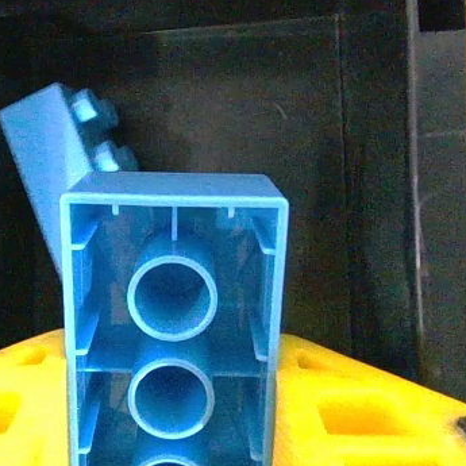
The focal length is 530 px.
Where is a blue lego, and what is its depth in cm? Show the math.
Pixel: (174, 255)
Edges: (65, 324), (278, 324)
Span in pixels = 278 - 65 = 213 px
Physical span ~ 3.0 cm
Depth = focal length * physical span / span in pixels = 530 * 3.0 / 213 = 7.5 cm
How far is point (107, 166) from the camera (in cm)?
13.8
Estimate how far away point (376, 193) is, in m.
0.114
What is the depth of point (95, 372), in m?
0.086
